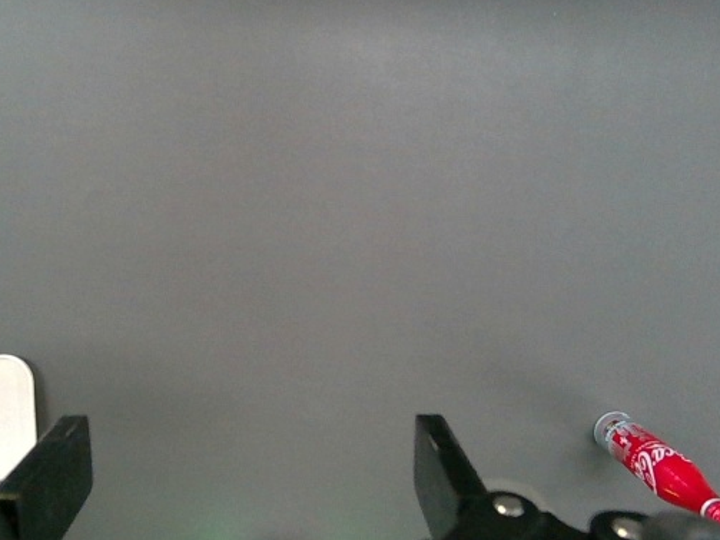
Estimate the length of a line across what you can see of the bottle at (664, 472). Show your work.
Real size ~ 4.9 cm
Edge pixels: (652, 489), (680, 452)
Apparent size = sqrt((680 - 652)**2 + (489 - 452)**2) = 46 px
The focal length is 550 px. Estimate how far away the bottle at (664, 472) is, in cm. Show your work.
Depth = focal length * real size / apparent size = 550 * 4.9 / 46 = 58.6 cm
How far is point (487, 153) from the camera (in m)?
0.651
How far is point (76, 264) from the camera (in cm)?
65.1
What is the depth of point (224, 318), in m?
0.664
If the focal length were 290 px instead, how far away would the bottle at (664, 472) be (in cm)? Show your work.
Depth = focal length * real size / apparent size = 290 * 4.9 / 46 = 30.9 cm
